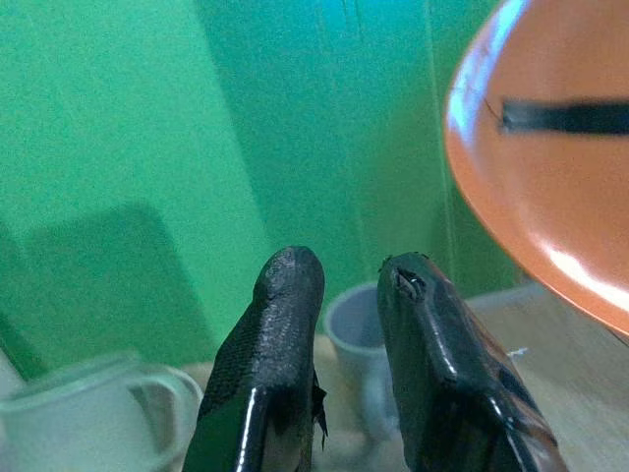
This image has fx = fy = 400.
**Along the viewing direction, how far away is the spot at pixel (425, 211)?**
The camera is 37.2 centimetres from the spot at pixel (425, 211).

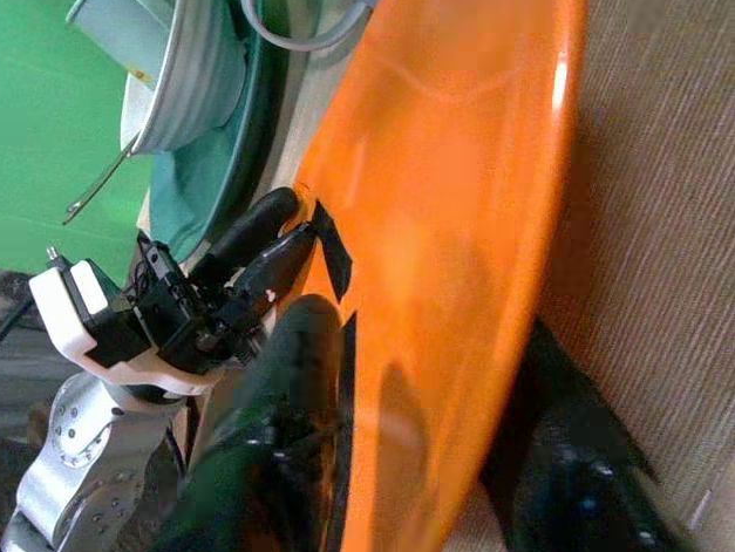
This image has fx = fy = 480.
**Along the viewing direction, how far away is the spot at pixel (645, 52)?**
The camera is 11.4 centimetres from the spot at pixel (645, 52).

